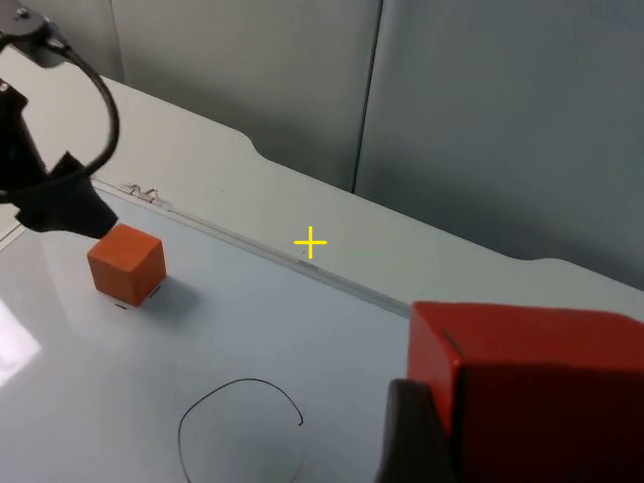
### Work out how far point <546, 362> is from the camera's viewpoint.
Point <546, 362> is at a depth of 0.094 m.

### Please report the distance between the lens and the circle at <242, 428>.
The circle at <242, 428> lies at roughly 0.524 m from the camera.

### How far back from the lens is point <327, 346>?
The photo places point <327, 346> at a depth of 0.589 m.

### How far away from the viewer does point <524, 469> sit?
The camera's distance to point <524, 469> comes out to 0.098 m.

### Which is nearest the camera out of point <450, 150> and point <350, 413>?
Out of point <450, 150> and point <350, 413>, closest to the camera is point <350, 413>.

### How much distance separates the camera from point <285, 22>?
In camera coordinates, point <285, 22> has a depth of 0.727 m.

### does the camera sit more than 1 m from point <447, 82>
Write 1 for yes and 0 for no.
0

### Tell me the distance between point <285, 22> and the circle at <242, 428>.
Taking depth into account, point <285, 22> and the circle at <242, 428> are 0.470 m apart.

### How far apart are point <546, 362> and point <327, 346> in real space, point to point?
Between point <546, 362> and point <327, 346>, the distance is 0.501 m.

